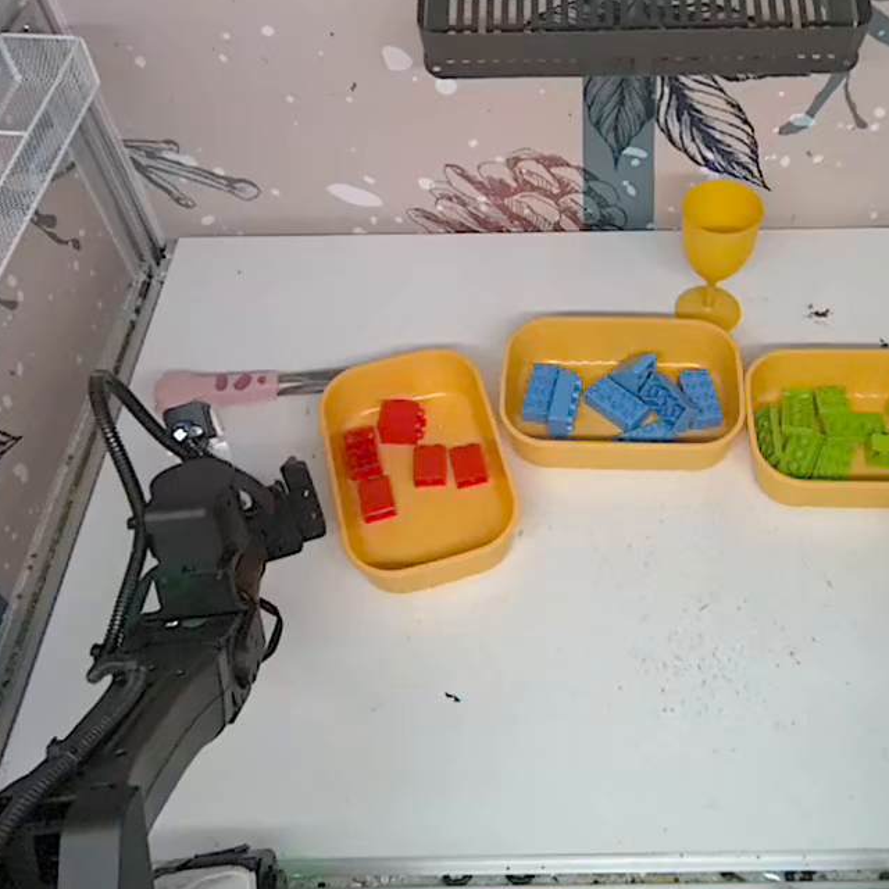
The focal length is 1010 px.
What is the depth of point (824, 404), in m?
1.067
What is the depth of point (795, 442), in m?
1.049
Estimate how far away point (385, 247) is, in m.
1.266
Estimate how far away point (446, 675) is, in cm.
90.3
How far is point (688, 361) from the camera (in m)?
1.113
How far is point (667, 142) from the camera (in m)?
1.203
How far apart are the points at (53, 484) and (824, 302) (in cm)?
88.8
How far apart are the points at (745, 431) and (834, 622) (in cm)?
19.5
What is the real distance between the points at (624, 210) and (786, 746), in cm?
66.6
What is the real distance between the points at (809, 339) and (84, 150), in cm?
85.9
